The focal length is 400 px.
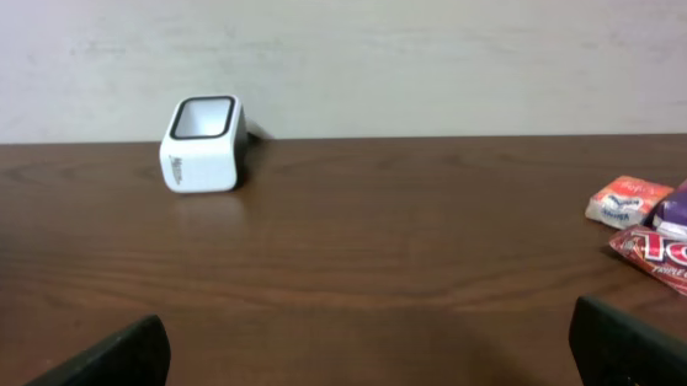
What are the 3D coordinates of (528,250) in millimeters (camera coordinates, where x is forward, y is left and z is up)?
(369, -175, -54)

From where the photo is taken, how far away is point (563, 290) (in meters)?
0.32

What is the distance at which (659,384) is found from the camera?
0.212ft

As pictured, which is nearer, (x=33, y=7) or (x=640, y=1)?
(x=640, y=1)

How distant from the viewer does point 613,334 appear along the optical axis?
2.98 inches

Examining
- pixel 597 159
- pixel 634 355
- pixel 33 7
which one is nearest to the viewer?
pixel 634 355

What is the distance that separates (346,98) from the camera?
1.920 ft

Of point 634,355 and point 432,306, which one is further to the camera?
point 432,306

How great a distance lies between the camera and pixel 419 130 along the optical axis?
602mm

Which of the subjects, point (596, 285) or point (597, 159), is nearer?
point (596, 285)

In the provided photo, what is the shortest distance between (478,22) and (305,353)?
0.46 metres

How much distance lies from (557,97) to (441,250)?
340mm

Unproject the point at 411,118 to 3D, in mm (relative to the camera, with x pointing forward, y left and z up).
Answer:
(592, -102, 111)

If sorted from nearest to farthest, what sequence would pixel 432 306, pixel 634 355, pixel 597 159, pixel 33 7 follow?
pixel 634 355
pixel 432 306
pixel 597 159
pixel 33 7

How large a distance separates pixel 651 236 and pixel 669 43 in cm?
34.5

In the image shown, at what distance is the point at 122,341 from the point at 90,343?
0.923 ft

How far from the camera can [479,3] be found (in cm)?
50.8

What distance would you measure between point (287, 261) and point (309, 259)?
2.1cm

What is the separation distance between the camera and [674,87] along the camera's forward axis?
0.54 meters

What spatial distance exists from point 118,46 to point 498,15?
1.716ft

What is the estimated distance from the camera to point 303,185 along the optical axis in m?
0.50

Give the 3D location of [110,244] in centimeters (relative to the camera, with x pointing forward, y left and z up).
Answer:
(41.7, 23.9, -5.3)

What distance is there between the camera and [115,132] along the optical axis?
25.35 inches
